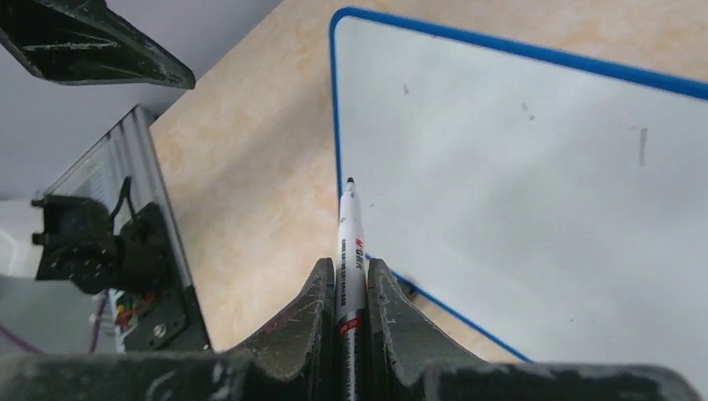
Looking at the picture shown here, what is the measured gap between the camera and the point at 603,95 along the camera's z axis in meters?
0.198

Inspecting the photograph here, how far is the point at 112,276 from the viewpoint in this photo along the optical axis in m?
0.489

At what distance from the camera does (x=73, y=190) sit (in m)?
0.731

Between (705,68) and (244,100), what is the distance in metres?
0.505

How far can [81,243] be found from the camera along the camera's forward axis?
0.447 m

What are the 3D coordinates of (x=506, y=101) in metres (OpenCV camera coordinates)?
(0.082, -0.053, 0.235)

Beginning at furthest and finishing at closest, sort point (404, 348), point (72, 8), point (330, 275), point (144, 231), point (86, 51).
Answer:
point (144, 231)
point (86, 51)
point (72, 8)
point (330, 275)
point (404, 348)

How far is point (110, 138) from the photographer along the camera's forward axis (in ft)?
2.410

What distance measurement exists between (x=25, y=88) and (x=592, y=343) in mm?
760

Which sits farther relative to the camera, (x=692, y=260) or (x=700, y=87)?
(x=692, y=260)

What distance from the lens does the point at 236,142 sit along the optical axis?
23.04 inches

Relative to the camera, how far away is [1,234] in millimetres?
413

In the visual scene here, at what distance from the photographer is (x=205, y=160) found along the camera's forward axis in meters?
0.603

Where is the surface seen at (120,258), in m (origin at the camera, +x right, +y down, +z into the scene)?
(-0.260, 0.065, 0.501)

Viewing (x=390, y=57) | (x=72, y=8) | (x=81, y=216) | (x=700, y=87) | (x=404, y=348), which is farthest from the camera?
(x=81, y=216)

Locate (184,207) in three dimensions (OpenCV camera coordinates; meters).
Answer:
(-0.222, 0.009, 0.590)

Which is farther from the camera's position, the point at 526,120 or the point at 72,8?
the point at 526,120

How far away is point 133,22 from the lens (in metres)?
0.638

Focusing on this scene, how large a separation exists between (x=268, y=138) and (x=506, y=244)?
36.3 centimetres

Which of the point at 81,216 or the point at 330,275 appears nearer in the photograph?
the point at 330,275

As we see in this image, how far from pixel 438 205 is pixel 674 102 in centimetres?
15.4

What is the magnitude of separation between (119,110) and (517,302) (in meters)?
0.687

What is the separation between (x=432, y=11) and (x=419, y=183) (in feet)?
0.923
